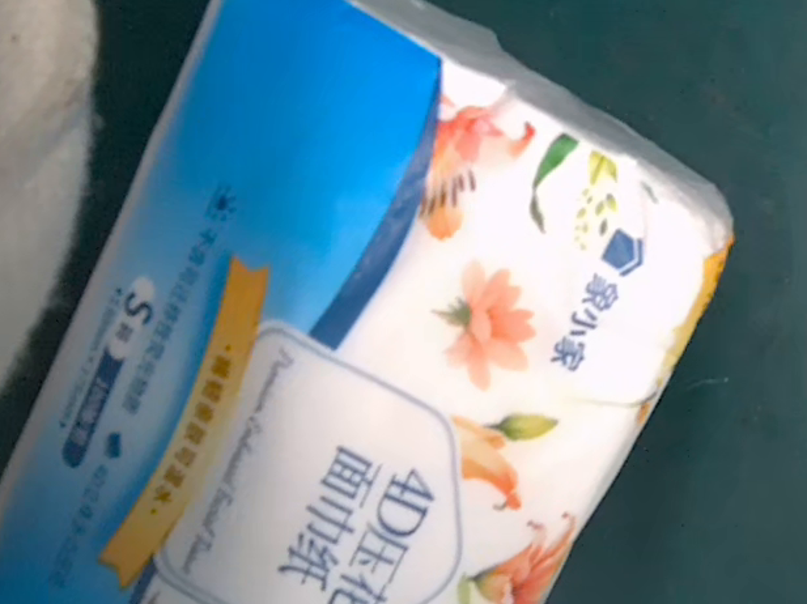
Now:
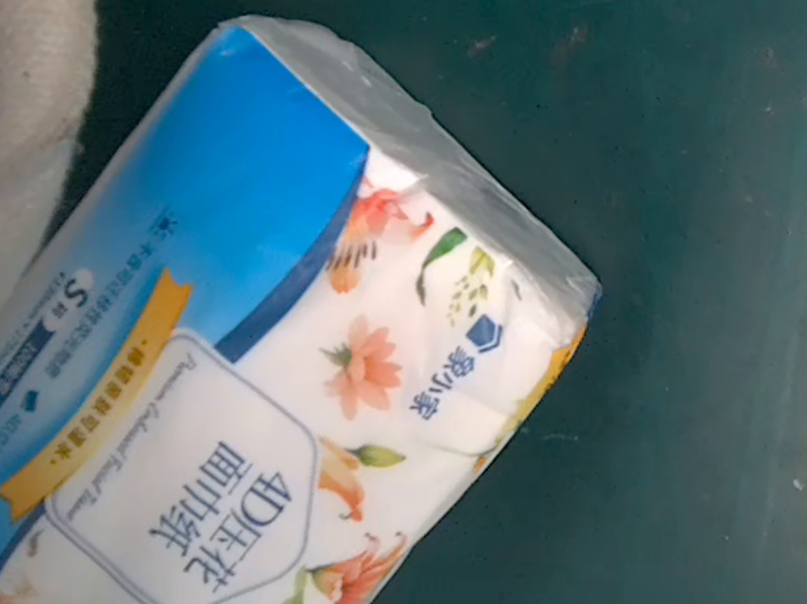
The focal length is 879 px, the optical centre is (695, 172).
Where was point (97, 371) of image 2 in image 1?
[181, 394]
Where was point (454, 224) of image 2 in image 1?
[559, 130]
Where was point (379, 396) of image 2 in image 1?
[513, 354]
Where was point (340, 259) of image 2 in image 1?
[434, 199]
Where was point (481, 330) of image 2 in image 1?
[618, 248]
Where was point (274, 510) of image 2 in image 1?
[416, 515]
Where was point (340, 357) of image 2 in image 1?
[458, 316]
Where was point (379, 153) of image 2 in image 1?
[454, 65]
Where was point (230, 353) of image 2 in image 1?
[329, 339]
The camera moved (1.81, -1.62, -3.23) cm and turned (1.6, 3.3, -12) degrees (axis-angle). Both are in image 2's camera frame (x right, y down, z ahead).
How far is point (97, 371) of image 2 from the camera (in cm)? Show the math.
In image 1: (181, 394)
Lens distortion: small, but non-square pixels can throw off triangulation
Estimated depth ≈ 15.6 cm
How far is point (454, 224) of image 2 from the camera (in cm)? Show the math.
In image 1: (559, 130)
Lens distortion: small
With the camera's turn undone = (559, 130) rotated by (-1.6, -3.3, 12) degrees = (517, 121)
Shift in y = 121 − 224 = -103 px
Pixels from centre = 121 − 172 = -51 px
Depth = (focal length × move down − pixels from centre × move ahead) ÷ shift = (879 × (-1.62) − (-51) × (-3.23)) ÷ (-103) = (-1423.98 − 164.73) ÷ (-103) = -1588.71 ÷ (-103) = 15.4 cm
